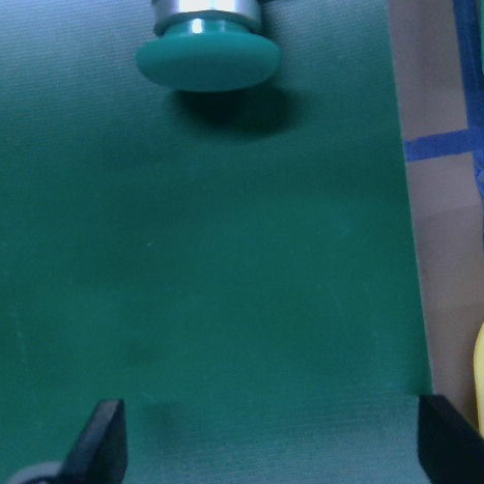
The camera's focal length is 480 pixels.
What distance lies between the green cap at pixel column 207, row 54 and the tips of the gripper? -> about 0.112 m
